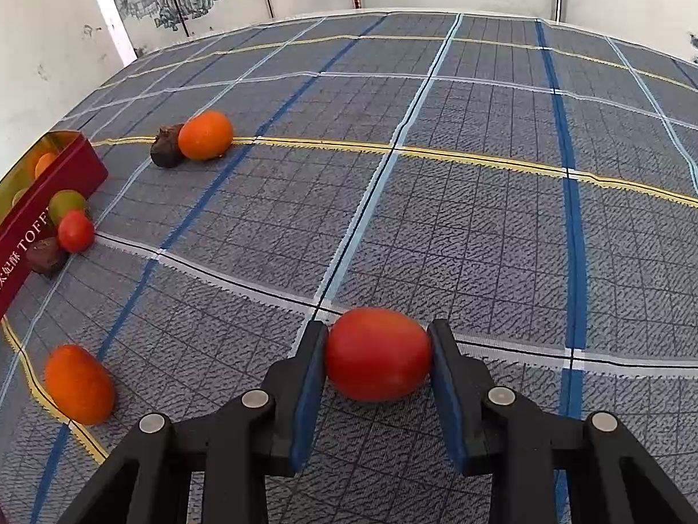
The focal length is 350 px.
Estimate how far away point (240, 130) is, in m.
0.25
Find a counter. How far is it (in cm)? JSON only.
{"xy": [495, 224], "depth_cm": 16.0}
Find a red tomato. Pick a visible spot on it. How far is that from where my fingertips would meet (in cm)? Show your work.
Where the fingertips would meet: pixel (380, 338), depth ≈ 12.9 cm
Red tomato: pixel (379, 354), depth ≈ 9.6 cm
Ahead = object depth - fingertip depth = 9.6 - 12.9 = -3.3 cm
Right of the fingertips ≈ -0.1 cm
Down from the fingertips ≈ -0.5 cm
Total distance = √(ahead² + right² + down²) = √((-3.3)² + (-0.1)² + (-0.5)²) = 3.3 cm
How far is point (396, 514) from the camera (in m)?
0.09
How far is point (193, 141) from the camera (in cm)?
21.0
